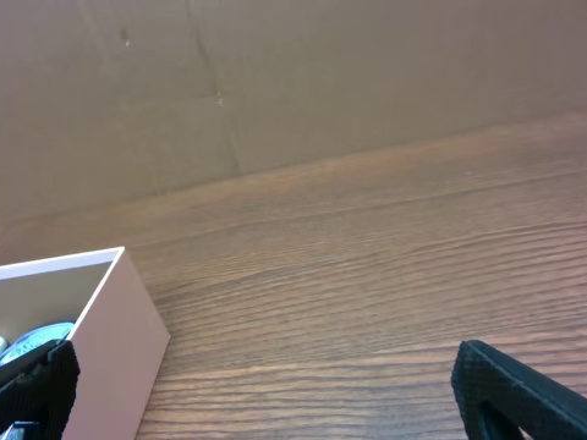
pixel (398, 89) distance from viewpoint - 57.8 cm.
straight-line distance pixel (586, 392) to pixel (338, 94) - 44.4 cm.
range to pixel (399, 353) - 30.5 cm.
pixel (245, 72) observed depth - 55.6 cm.
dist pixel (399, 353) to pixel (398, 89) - 40.2 cm.
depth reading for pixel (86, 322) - 24.2 cm.
